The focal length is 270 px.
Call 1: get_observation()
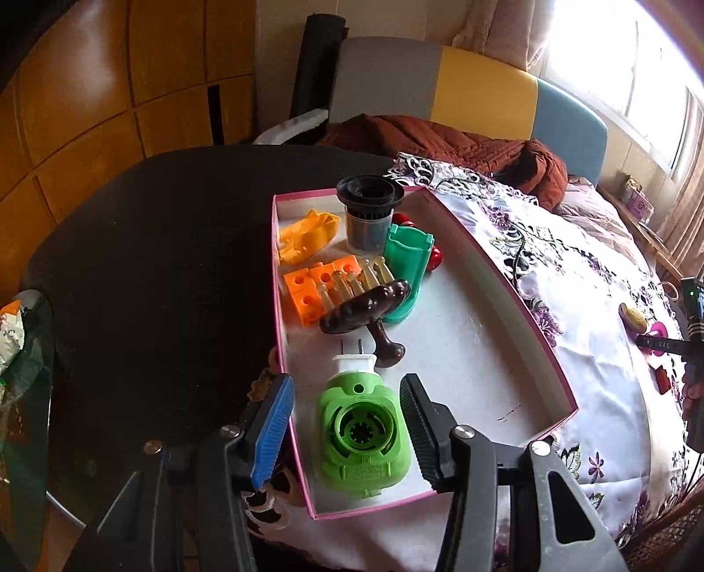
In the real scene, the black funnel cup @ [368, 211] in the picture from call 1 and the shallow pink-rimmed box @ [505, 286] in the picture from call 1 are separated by 13.5 cm, point to point.
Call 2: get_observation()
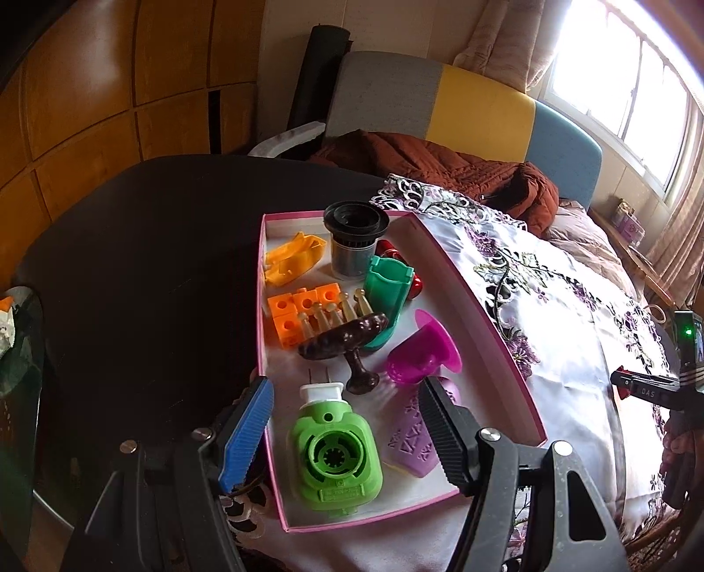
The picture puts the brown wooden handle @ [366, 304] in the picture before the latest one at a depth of 14.9 cm.
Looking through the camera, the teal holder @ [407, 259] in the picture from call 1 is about 18.6 cm away.
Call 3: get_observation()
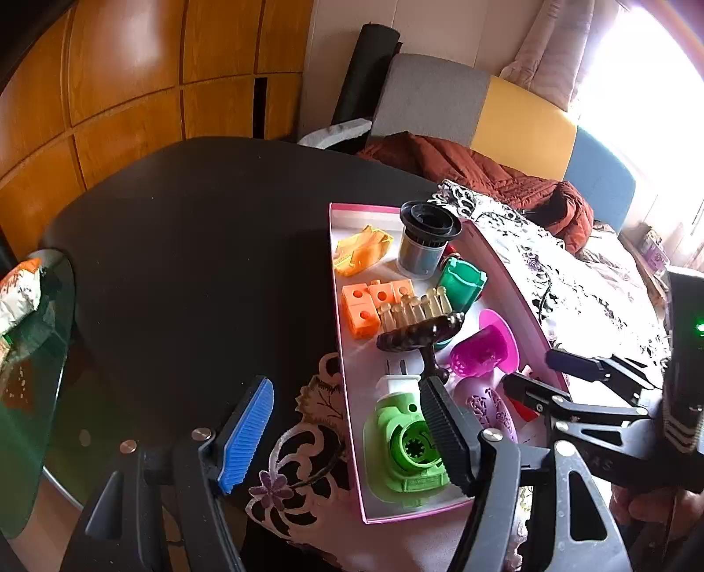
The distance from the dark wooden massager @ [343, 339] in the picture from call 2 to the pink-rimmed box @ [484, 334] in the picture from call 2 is 13.9 cm.
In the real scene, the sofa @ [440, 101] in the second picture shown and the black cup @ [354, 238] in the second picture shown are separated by 88.6 cm, point to point.
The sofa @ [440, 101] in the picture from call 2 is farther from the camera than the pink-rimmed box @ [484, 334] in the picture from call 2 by 48.7 cm.
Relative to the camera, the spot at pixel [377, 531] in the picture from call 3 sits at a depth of 12.3 cm.
